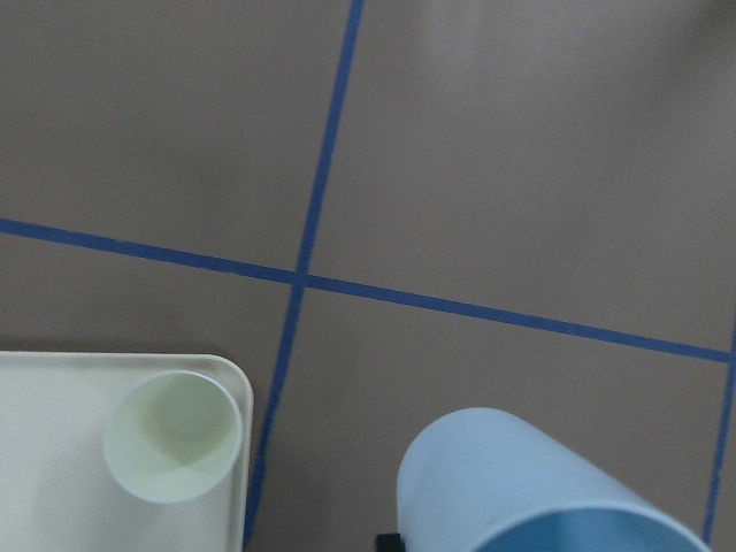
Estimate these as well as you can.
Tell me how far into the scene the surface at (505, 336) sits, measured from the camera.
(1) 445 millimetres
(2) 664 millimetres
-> 1
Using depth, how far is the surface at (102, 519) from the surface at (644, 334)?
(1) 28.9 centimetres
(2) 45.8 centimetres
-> 2
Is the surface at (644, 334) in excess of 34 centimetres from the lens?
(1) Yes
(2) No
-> 1
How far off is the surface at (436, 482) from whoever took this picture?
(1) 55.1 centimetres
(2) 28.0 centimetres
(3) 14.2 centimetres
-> 3
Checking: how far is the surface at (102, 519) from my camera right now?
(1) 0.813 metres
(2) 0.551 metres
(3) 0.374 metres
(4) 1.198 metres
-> 3
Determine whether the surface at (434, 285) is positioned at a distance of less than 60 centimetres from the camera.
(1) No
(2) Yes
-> 2
